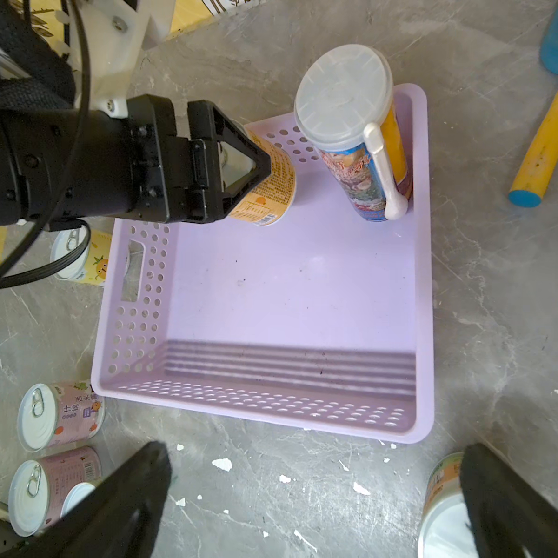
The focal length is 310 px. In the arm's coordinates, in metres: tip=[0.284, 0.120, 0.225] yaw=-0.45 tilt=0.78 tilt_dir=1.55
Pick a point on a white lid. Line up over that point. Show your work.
White lid: at (344, 95)
Going straight down, the gripper lands at: (398, 393)
Offset right in the picture ≈ -0.006 m
Offset up in the picture ≈ 0.186 m
Picture right, in the arm's axes = (cos(yaw), sin(yaw)) = (cos(-0.45), sin(-0.45)) = (0.900, -0.435)
Picture up, in the arm's axes = (-sin(yaw), cos(yaw)) = (0.435, 0.900)
Move = offset right * picture right + offset up * picture up = -0.006 * (0.900, -0.435) + 0.186 * (0.435, 0.900) = (0.076, 0.170) m
New position = tip + move = (0.284, 0.120) + (0.076, 0.170) = (0.360, 0.290) m
Distance to move = sqrt(0.076^2 + 0.170^2) = 0.186 m
Lined up before the move (within 0.02 m)? 0.186 >= 0.02, so no
